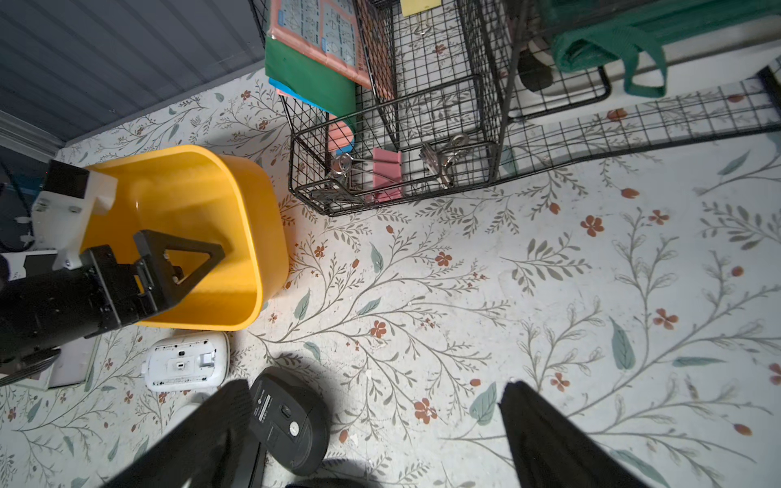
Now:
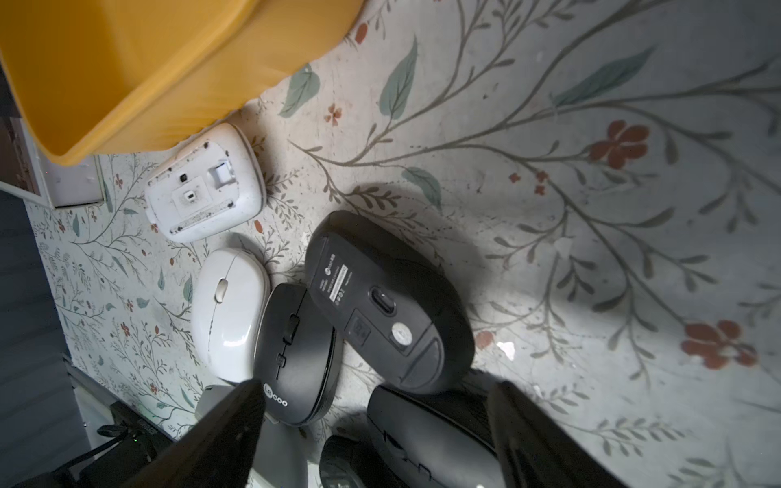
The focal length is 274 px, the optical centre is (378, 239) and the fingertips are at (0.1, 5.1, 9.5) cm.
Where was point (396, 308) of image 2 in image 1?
[292, 414]
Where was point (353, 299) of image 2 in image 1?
[271, 415]
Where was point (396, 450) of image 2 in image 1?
out of view
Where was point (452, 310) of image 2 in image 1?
[319, 410]
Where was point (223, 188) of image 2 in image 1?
[204, 368]
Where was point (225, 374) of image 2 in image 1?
out of view
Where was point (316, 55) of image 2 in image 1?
[267, 293]
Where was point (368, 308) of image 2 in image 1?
[278, 418]
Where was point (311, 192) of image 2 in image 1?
[256, 359]
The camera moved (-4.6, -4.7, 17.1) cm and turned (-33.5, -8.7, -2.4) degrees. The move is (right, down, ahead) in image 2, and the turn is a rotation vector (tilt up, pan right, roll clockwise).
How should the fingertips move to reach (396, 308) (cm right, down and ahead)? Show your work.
Match in image 1: (292, 414)
Lens distortion: small, but non-square pixels can throw off triangulation
Depth ≈ 12.3 cm
Right of the camera ≈ 0.8 cm
Down from the camera ≈ 2.9 cm
Offset = (right, down, depth) - fingertips = (0.8, 2.9, 12.3) - (0.1, 5.1, 9.5) = (0.7, -2.2, 2.8) cm
Would the fingertips close on that exact spot? no
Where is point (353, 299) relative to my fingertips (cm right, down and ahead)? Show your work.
Match in image 1: (271, 415)
Lens distortion: small, but non-square pixels can throw off triangulation
Depth ≈ 13.7 cm
Right of the camera ≈ -1.3 cm
Down from the camera ≈ 2.8 cm
Offset = (right, down, depth) - fingertips = (-1.3, 2.8, 13.7) - (0.1, 5.1, 9.5) = (-1.4, -2.3, 4.2) cm
Would the fingertips close on that exact spot? no
